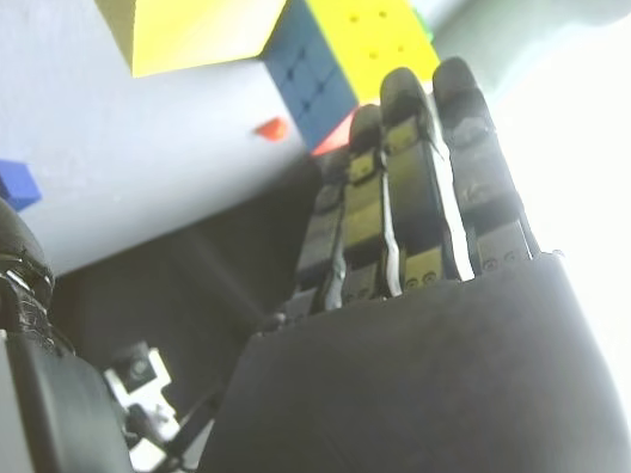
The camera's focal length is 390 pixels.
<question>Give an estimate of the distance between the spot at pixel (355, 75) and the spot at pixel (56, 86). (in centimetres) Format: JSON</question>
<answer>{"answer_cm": 19}</answer>
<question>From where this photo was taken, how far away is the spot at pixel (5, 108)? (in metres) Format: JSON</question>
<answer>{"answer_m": 0.25}</answer>
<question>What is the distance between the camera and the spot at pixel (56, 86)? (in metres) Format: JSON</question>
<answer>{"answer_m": 0.26}</answer>
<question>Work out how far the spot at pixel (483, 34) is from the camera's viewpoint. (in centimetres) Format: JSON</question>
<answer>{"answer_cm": 44}</answer>
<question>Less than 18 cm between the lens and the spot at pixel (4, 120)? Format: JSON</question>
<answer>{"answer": false}</answer>
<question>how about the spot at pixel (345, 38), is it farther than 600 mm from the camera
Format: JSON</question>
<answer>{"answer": false}</answer>
